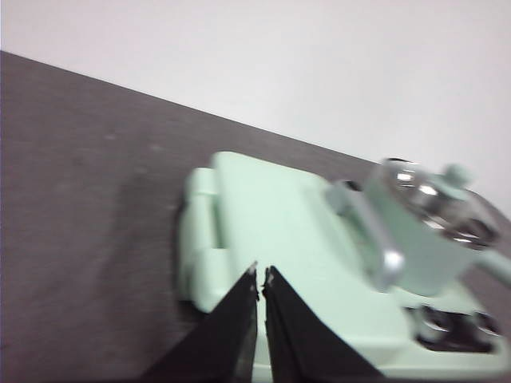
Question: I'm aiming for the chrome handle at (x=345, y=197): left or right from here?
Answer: right

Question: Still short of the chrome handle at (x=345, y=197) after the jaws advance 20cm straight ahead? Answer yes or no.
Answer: yes

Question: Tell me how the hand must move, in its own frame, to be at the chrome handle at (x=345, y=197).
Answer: right by 9.0cm, then down by 7.3cm, then forward by 26.2cm

